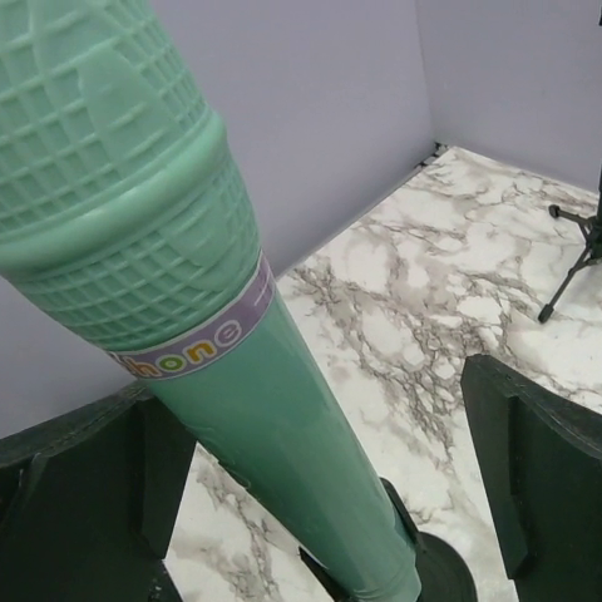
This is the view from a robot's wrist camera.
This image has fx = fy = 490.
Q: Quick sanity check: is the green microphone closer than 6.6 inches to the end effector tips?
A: Yes
